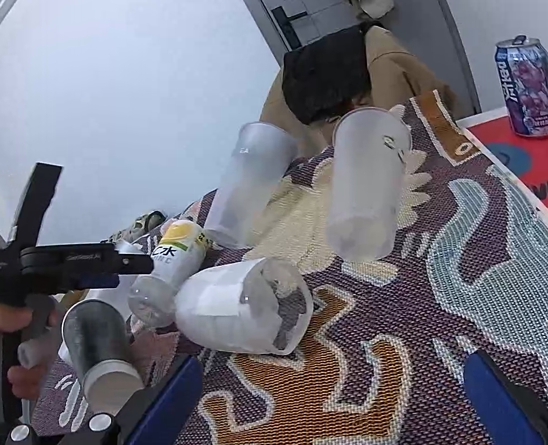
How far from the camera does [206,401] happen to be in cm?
23.3

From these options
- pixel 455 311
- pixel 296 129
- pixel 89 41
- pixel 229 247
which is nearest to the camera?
pixel 455 311

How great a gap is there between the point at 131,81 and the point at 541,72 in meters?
1.81

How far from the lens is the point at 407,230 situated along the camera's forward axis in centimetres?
27.1

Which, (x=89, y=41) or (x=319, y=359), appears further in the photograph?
(x=89, y=41)

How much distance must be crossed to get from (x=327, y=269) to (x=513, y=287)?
158 millimetres

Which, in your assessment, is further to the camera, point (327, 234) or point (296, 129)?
point (296, 129)

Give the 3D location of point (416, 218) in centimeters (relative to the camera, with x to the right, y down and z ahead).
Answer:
(12.7, -0.5, 27.6)

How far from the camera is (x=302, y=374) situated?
0.682 ft

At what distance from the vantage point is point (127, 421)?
7.2 cm

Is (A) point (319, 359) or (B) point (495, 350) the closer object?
(B) point (495, 350)

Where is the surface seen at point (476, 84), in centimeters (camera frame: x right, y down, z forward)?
(100.7, -76.2, 137.8)

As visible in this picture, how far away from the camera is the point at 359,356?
0.20 metres

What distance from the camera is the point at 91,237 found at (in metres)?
2.11

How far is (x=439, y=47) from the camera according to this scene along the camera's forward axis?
1.33m

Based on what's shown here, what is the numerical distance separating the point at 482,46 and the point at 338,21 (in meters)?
0.67

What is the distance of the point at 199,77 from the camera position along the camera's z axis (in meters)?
1.56

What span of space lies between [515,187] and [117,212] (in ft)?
7.06

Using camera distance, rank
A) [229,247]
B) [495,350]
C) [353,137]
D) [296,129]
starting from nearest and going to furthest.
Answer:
[495,350], [353,137], [229,247], [296,129]

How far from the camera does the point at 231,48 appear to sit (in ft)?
4.82

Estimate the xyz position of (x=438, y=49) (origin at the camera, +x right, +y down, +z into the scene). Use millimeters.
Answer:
(770, -899, 1340)

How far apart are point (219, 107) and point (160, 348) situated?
150.8 cm

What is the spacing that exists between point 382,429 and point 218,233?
0.29m
